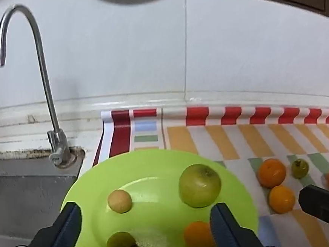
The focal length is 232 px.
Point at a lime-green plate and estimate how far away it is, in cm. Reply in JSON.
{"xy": [239, 207], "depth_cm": 24.5}
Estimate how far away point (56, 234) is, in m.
0.09
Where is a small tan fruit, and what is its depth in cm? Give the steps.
Pixel: (120, 200)
Edges: (114, 190), (125, 212)
Apparent size = √((125 - 114)² + (212 - 190)²) = 25 px
Actual size ≈ 2.8 cm
Depth = focal length · actual size / apparent size = 232 · 2.8 / 25 = 26.0 cm
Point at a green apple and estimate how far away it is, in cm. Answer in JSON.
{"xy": [199, 185], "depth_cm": 24.1}
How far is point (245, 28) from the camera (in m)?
0.35
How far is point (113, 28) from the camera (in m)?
0.35
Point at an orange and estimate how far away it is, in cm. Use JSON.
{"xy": [198, 237], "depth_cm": 19.2}
